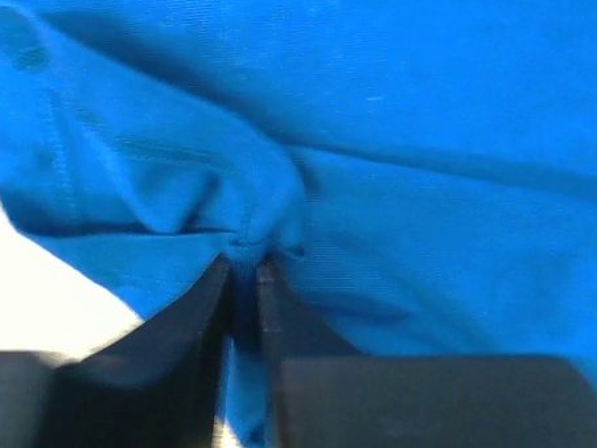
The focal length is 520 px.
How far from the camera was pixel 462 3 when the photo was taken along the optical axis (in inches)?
5.08

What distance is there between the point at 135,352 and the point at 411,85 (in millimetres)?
97

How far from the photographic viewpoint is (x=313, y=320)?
97mm

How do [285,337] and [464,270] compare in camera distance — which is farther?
[464,270]

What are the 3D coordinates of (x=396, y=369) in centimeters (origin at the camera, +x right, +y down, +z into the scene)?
(0.6, 0.9, 3.4)

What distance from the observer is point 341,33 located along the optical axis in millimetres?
136

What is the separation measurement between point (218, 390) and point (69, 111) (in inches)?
3.77

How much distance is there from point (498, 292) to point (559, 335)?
0.78 inches

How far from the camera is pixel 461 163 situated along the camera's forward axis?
14.0cm

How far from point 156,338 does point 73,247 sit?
8.7 cm

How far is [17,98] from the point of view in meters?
0.155

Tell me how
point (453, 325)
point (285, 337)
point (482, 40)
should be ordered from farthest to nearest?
1. point (453, 325)
2. point (482, 40)
3. point (285, 337)

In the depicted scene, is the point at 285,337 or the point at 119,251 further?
the point at 119,251

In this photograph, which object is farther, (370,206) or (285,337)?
(370,206)

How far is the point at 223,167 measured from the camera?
5.77 inches

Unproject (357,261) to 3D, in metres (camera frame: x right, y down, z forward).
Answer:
(0.017, 0.010, 0.151)

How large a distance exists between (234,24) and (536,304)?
113 millimetres

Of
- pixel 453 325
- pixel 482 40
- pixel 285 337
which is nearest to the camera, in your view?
pixel 285 337

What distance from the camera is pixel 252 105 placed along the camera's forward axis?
14.4 centimetres

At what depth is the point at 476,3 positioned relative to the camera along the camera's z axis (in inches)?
5.06

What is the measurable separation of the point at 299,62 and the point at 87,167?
0.073 meters

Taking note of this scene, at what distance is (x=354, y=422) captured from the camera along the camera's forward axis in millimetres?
31

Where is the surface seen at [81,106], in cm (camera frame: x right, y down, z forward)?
(-6.3, -3.4, 14.5)
